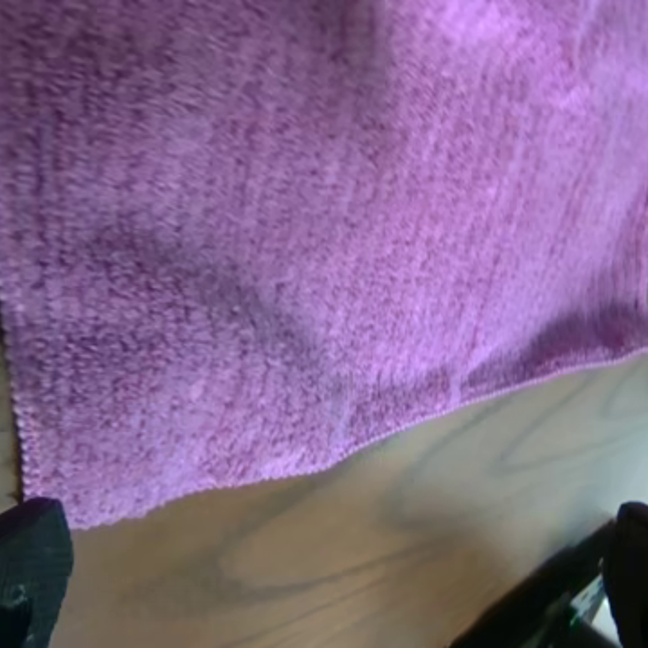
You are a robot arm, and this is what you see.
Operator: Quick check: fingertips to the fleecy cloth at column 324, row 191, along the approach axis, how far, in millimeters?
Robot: 82 mm.
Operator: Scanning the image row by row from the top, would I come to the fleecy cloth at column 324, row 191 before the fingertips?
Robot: Yes.
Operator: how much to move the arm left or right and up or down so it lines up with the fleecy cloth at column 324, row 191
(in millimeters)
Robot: Left 1 mm; up 36 mm.
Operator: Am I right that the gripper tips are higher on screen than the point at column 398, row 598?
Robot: Yes.
